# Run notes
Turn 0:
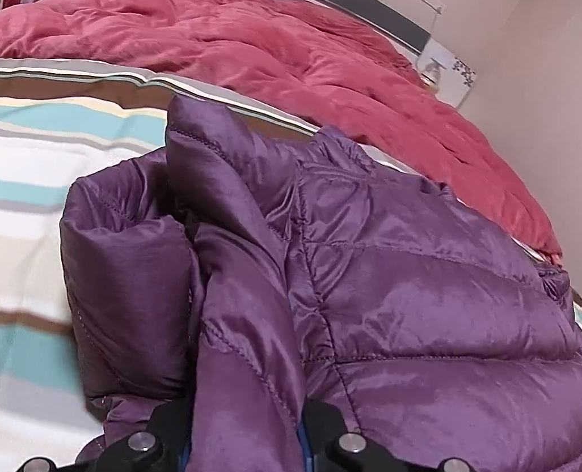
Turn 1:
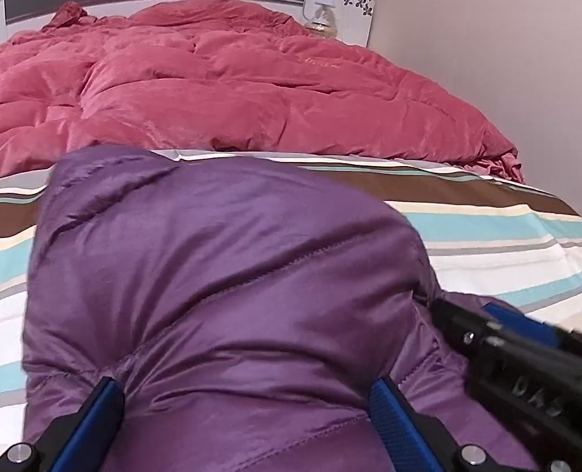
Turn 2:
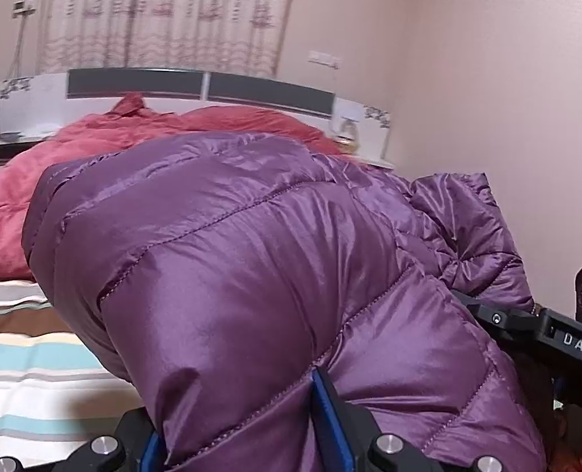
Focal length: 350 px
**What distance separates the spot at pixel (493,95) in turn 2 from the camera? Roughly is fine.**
Somewhere near 167 cm.

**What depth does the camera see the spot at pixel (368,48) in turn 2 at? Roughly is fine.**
242 cm.

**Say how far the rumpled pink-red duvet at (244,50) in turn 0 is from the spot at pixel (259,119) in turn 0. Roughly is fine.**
approx 29 cm

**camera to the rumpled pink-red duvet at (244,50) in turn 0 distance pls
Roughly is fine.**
The rumpled pink-red duvet at (244,50) in turn 0 sits about 55 cm away.

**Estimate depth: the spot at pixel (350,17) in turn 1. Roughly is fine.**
Estimated at 210 cm.

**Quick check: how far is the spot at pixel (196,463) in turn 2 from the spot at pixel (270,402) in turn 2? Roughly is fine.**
Looks like 3 cm.

